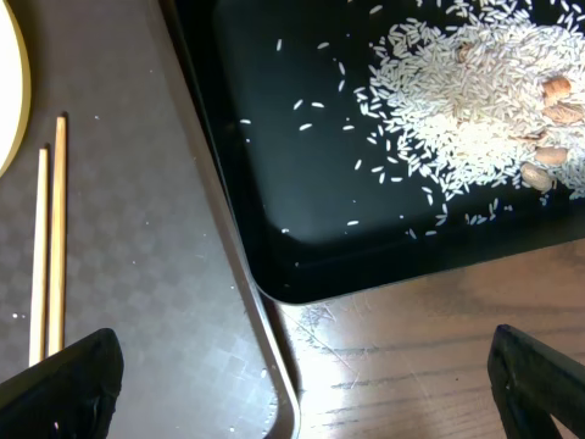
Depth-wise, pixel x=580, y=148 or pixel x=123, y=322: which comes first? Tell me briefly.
Pixel x=580, y=148, it seems.
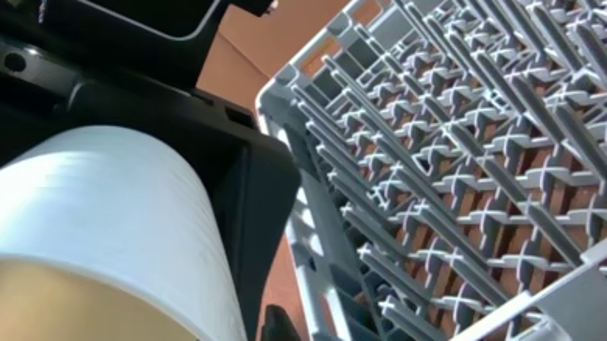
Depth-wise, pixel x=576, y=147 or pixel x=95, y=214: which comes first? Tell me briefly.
Pixel x=95, y=214, it seems.
